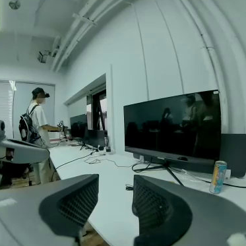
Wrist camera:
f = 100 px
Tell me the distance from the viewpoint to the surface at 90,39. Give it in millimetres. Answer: 1573 millimetres
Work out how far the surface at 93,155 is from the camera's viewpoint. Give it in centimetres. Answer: 98.0 centimetres
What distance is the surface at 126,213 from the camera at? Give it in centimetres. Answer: 28.5 centimetres
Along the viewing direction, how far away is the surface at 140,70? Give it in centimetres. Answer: 90.4 centimetres
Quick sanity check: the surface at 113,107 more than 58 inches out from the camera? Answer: no
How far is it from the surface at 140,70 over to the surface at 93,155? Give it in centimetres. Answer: 97.2 centimetres
